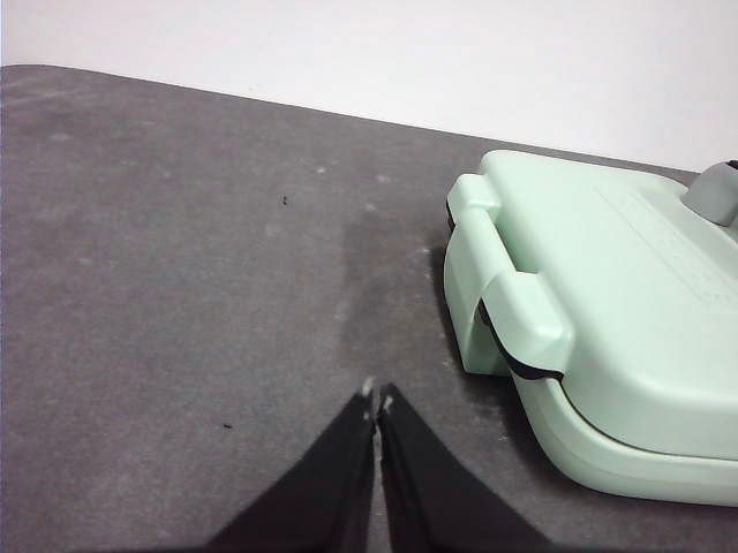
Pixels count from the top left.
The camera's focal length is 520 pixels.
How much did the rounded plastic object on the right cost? Can't tell from the photo.
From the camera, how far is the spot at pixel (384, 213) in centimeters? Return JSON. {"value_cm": 47.0}
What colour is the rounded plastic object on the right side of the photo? It is a pale mint green.
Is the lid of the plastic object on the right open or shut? Shut.
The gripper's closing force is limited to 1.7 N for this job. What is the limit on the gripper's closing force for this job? 1.7 N.
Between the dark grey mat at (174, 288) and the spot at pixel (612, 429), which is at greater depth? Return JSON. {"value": "dark grey mat at (174, 288)"}
